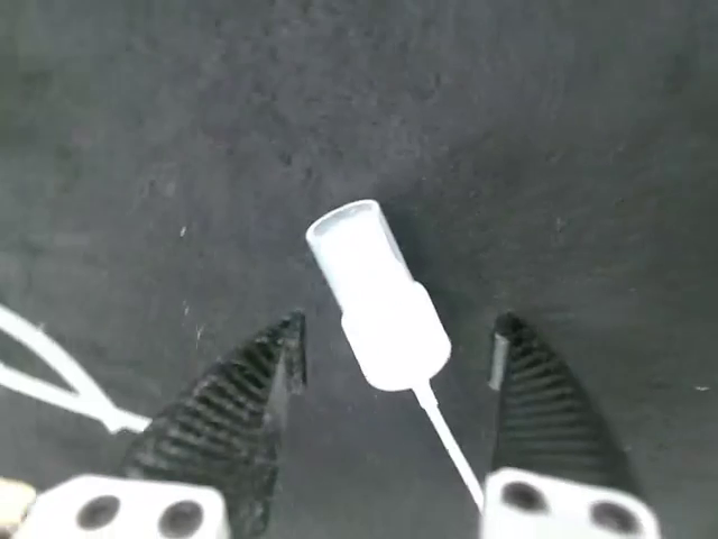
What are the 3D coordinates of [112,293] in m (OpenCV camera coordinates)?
(-0.063, 0.008, 0.137)

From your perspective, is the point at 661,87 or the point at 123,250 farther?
the point at 123,250

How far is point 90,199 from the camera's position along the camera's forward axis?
0.402ft

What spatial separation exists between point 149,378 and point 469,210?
105 millimetres

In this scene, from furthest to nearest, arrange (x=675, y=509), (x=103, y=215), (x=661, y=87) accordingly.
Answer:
(x=675, y=509) > (x=103, y=215) > (x=661, y=87)

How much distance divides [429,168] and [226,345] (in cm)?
7.4

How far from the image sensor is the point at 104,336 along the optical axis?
5.72 inches

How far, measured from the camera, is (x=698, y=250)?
0.367 feet

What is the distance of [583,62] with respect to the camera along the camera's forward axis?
9.5 centimetres

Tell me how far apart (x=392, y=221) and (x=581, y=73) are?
0.155 feet

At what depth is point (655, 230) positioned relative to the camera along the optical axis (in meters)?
0.111

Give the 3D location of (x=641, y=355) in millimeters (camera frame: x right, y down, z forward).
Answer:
(73, 22, 128)

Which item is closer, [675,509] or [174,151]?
[174,151]

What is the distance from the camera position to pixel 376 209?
0.116 m

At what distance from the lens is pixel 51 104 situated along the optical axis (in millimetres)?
110

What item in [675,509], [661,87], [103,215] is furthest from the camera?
[675,509]

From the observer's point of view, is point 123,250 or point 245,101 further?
point 123,250

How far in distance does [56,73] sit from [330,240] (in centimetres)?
6.7

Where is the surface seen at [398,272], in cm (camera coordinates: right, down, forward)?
(1.1, 0.2, 11.8)

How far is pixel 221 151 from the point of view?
0.363 ft

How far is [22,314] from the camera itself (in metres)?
0.145

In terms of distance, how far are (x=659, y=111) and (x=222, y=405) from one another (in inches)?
3.99

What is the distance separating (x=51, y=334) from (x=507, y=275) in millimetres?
127
